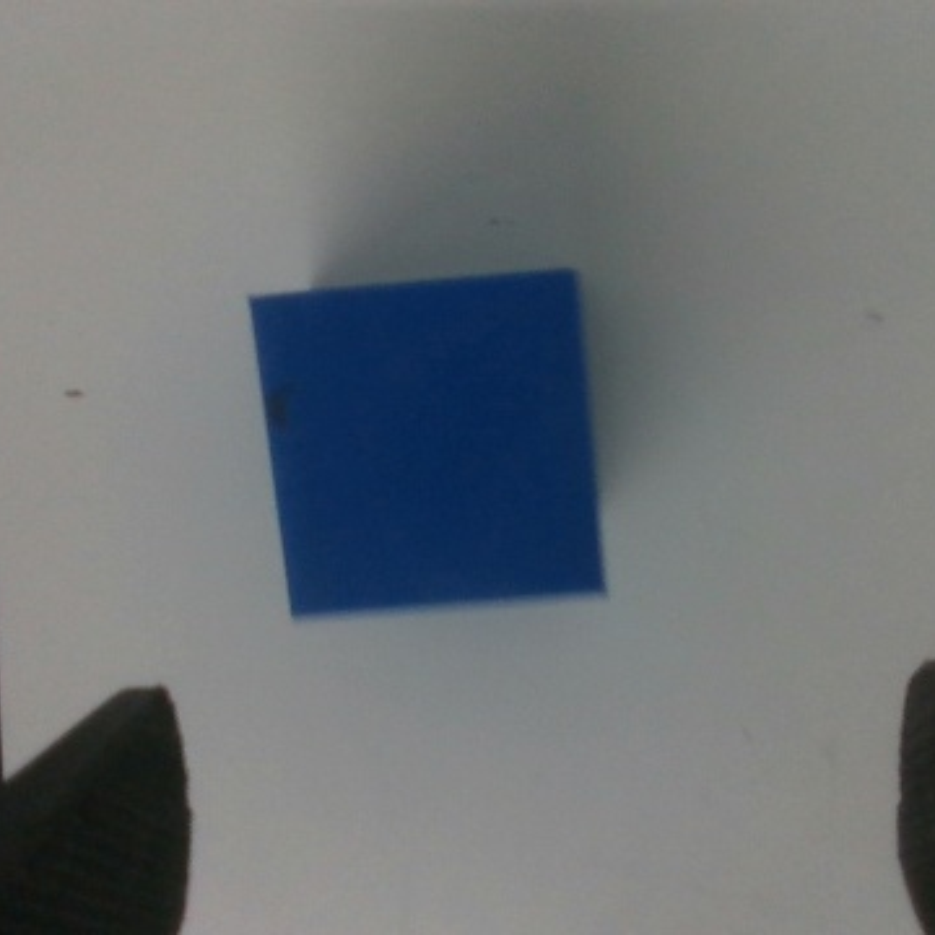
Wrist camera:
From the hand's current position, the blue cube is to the left.
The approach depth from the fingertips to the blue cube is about 7 cm.
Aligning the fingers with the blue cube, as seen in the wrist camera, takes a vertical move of 1 cm up.
